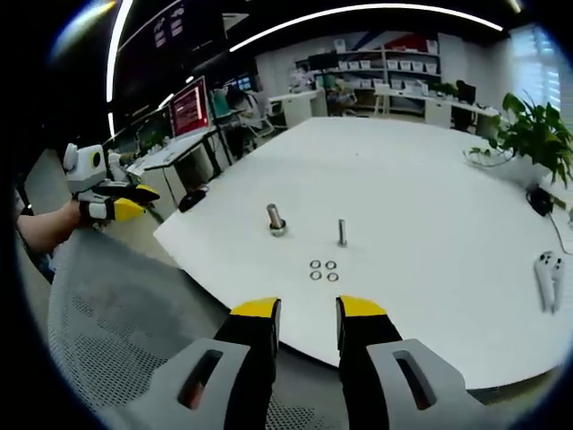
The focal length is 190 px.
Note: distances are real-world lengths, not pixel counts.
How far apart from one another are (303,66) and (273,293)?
19.267 feet

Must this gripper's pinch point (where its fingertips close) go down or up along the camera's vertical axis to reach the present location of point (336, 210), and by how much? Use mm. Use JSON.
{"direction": "up", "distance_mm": 64}

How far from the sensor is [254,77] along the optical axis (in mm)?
4675

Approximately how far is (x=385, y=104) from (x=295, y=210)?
5054mm

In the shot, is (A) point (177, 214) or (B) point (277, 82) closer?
(A) point (177, 214)

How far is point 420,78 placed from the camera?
315.0 cm

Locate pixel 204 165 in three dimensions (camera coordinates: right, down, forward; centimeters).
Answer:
(-122.8, -63.3, 214.7)

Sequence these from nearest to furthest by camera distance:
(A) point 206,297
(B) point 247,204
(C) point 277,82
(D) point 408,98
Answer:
(A) point 206,297
(B) point 247,204
(D) point 408,98
(C) point 277,82

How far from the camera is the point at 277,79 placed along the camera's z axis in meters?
4.79

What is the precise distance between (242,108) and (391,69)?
4.19 meters

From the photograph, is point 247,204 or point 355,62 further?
point 355,62

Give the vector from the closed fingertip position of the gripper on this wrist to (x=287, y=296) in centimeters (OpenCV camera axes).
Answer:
(-3.2, 7.5, 15.3)

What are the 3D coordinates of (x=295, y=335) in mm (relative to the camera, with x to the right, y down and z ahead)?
(-8, 170, 229)

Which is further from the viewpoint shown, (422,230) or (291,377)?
(422,230)

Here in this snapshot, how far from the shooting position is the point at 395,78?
3558 mm

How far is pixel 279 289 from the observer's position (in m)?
0.29

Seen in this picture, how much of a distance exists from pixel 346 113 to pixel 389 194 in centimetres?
438.4

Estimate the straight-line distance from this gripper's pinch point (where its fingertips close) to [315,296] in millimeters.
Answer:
161

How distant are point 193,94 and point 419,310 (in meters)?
1.00

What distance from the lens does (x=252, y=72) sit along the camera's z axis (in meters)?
4.53

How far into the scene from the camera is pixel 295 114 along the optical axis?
3.35 m

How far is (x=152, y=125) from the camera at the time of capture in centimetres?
313.5

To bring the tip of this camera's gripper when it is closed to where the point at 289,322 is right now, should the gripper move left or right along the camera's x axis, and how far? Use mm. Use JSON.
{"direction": "left", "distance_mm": 27}

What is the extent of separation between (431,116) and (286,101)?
8.625 ft

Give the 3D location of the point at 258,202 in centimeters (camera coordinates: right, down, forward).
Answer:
(-11.3, -3.2, 49.8)

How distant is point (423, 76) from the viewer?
3.05m

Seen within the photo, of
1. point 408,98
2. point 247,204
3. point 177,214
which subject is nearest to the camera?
point 247,204
